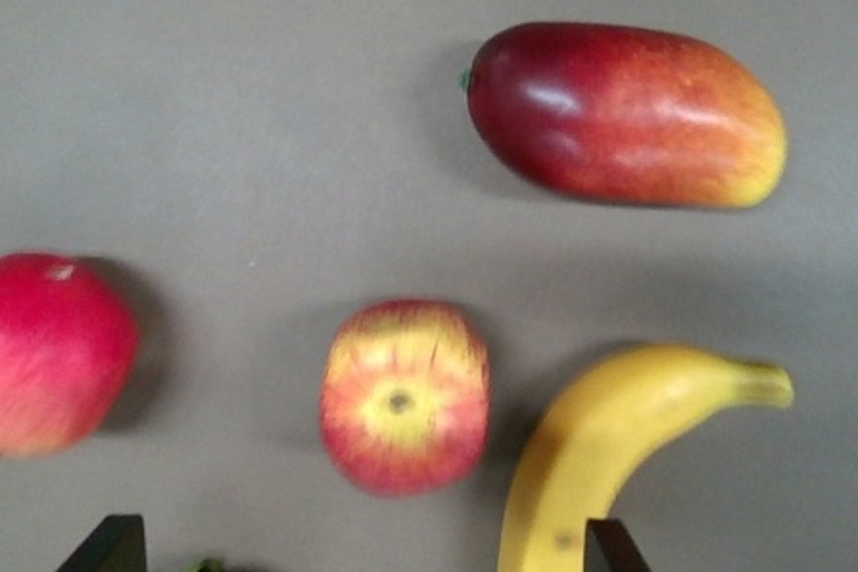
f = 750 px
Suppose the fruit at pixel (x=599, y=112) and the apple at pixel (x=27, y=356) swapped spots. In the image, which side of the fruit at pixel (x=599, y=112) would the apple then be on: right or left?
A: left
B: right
B
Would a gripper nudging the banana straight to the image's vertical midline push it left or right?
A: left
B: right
A
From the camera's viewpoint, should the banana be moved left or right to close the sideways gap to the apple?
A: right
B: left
B
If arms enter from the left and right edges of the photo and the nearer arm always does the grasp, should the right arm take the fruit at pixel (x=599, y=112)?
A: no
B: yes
B
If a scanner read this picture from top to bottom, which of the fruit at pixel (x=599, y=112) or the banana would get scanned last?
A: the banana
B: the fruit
A
